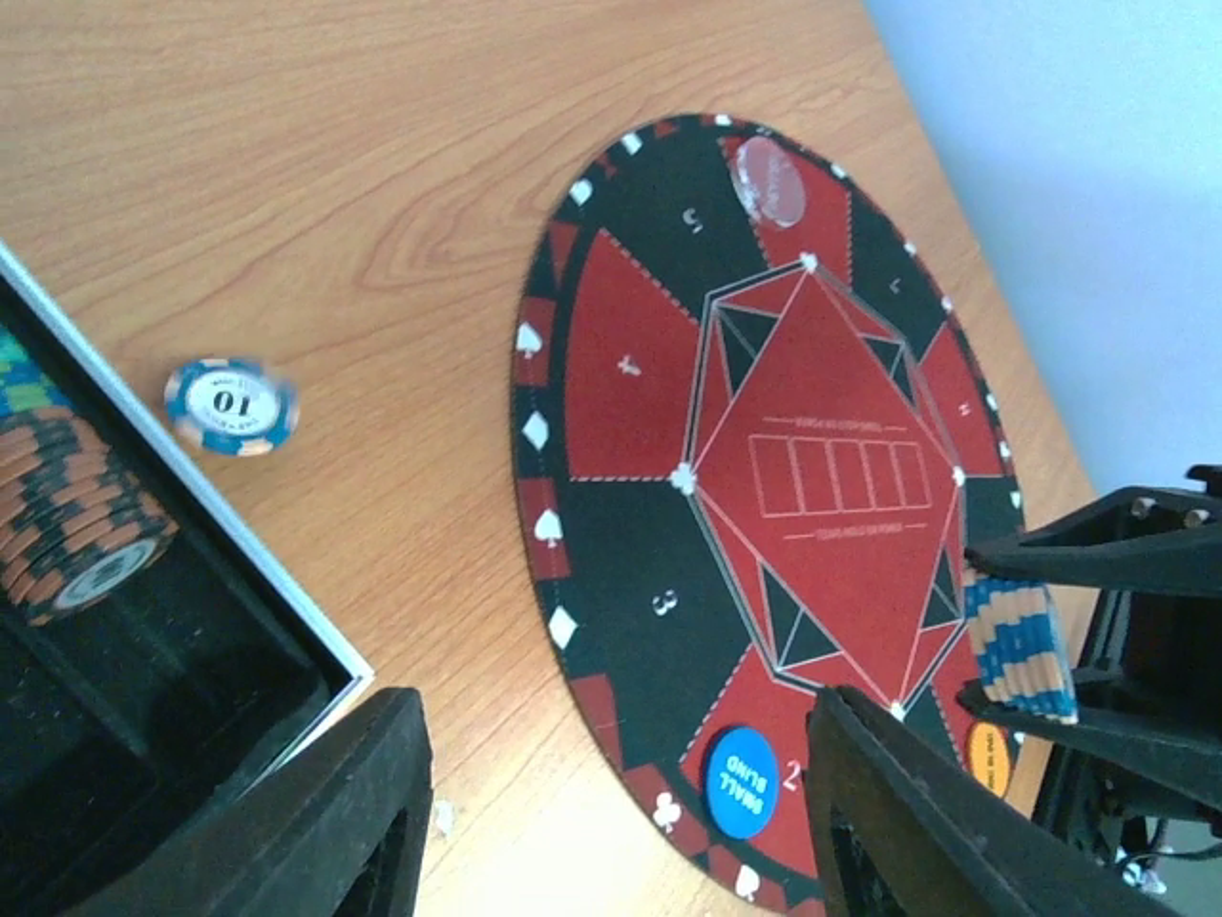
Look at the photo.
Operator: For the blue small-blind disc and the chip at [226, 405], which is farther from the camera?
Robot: the blue small-blind disc
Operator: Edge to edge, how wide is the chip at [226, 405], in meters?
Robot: 0.040 m
